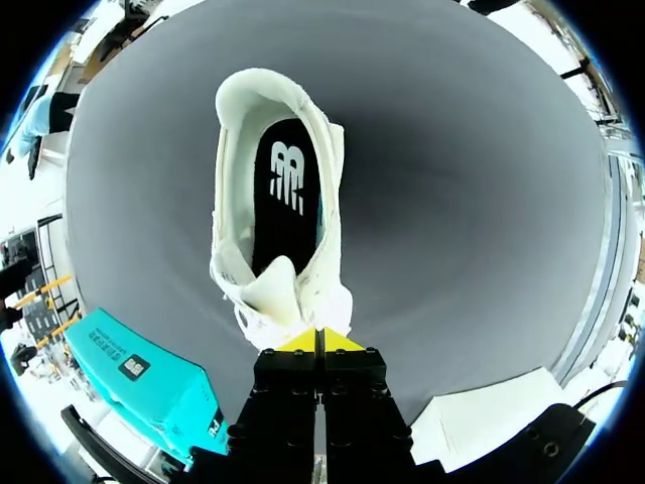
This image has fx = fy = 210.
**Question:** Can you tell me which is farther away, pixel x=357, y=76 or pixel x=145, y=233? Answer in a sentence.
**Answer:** Pixel x=145, y=233 is deeper.

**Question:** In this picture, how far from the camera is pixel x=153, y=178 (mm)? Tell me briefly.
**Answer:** Somewhere near 215 mm.

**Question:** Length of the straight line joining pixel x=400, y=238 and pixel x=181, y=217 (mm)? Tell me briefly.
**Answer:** Around 256 mm.

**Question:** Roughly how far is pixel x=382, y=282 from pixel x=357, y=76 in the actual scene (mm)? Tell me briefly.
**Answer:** Roughly 224 mm.

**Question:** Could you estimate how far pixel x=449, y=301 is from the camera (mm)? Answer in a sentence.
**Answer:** Pixel x=449, y=301 sits about 216 mm away.

